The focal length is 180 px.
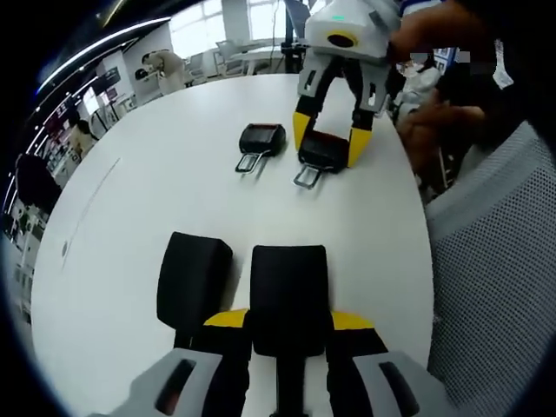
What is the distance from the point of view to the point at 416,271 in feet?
0.460

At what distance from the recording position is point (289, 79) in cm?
40.4

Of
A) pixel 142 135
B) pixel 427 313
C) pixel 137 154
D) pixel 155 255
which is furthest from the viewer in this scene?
pixel 142 135

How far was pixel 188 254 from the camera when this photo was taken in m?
0.126

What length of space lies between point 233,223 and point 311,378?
6.12 inches

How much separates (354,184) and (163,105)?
611mm

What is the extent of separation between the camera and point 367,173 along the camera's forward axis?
7.99 inches

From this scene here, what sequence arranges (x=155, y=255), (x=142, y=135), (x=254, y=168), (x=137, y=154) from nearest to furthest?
(x=155, y=255) → (x=254, y=168) → (x=137, y=154) → (x=142, y=135)

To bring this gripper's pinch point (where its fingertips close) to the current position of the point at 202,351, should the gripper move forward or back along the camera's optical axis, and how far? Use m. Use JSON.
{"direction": "back", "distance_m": 0.059}

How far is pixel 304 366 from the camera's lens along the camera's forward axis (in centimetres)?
10.4

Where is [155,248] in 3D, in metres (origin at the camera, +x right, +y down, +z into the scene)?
(-0.141, 0.030, 0.162)

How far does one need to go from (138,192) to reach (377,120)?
1.388 ft

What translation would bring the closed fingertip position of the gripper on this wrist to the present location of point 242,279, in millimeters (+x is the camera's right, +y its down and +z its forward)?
(-40, -10, 31)

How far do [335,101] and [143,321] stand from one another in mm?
467

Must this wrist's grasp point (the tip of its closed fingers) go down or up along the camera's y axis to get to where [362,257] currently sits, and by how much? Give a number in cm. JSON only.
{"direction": "up", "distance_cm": 2.6}

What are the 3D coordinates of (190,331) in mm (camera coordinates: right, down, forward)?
(-67, 77, 99)

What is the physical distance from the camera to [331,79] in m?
0.173

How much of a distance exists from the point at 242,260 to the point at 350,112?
12.36 inches

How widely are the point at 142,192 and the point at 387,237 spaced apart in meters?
0.316

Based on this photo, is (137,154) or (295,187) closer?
(295,187)

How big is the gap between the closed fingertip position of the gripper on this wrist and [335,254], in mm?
63

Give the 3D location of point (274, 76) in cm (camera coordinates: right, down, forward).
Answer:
(-3.3, -43.3, 42.6)

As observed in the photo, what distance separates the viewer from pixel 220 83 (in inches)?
17.16

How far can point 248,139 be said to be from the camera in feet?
0.685

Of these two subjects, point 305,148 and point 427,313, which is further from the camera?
point 305,148

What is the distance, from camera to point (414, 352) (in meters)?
0.101

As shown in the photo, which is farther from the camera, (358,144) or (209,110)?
(209,110)
